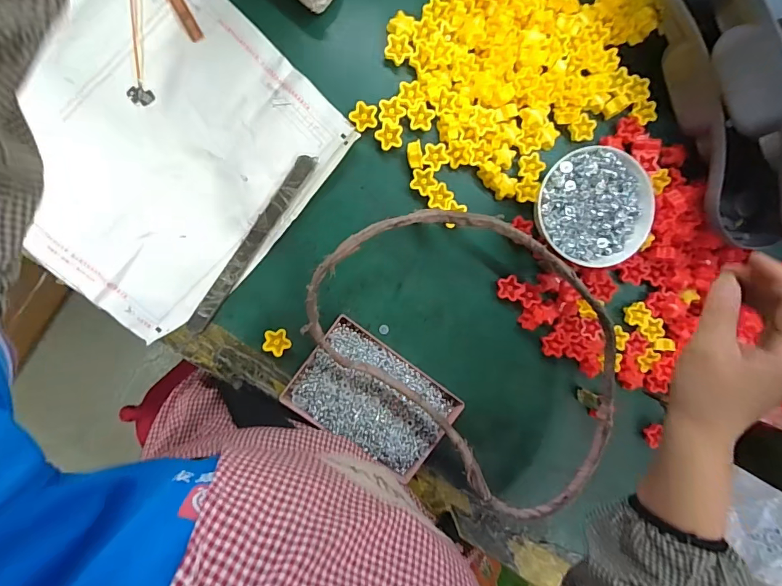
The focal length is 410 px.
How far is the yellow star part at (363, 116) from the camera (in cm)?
40.1
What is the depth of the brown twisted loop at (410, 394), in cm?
39.0
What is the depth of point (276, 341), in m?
0.406
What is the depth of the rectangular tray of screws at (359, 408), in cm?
42.4
